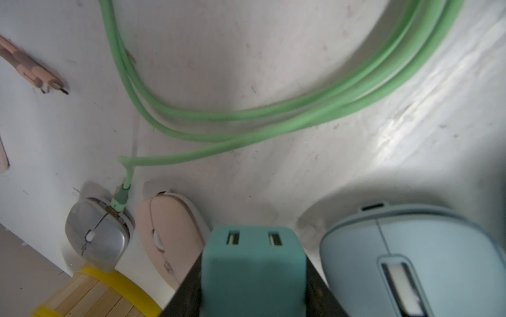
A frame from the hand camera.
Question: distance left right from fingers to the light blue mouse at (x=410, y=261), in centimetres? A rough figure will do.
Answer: 6 right

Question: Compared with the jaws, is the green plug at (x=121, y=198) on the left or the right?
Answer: left

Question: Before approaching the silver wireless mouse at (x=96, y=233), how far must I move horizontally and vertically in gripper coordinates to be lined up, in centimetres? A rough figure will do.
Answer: 13 left, 4 down

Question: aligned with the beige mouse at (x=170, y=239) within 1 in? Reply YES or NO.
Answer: NO

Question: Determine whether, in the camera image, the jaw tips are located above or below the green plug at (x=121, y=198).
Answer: below

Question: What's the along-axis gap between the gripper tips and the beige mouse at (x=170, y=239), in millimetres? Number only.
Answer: 16

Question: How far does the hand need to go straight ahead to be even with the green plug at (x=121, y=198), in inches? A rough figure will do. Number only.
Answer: 2

